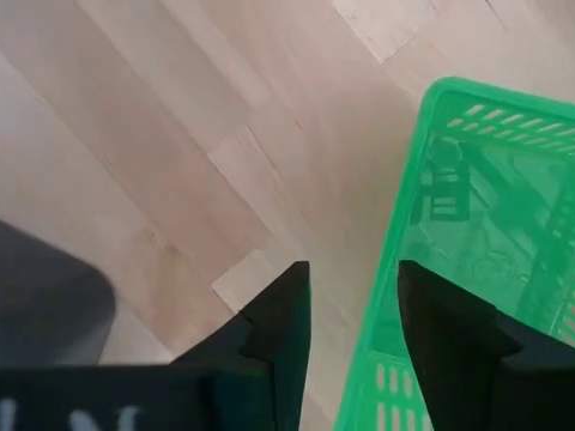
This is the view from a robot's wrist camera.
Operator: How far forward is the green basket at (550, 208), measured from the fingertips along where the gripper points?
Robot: 78mm
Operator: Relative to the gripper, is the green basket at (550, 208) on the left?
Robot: no
